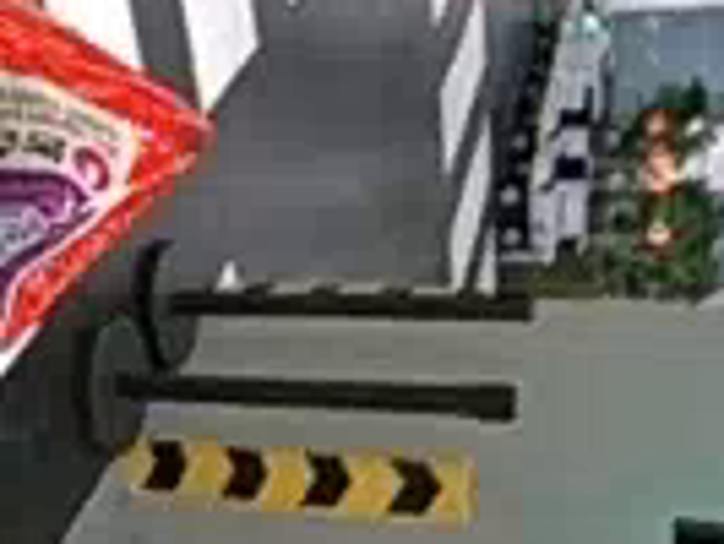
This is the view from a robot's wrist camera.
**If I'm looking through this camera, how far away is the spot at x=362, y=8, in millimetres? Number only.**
5015

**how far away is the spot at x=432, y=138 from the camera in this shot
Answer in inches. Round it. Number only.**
266

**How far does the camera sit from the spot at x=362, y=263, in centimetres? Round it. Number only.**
514

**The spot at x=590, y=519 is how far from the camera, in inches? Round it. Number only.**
98

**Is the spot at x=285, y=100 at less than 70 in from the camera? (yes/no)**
No

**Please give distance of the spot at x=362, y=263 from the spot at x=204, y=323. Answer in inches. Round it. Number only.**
77

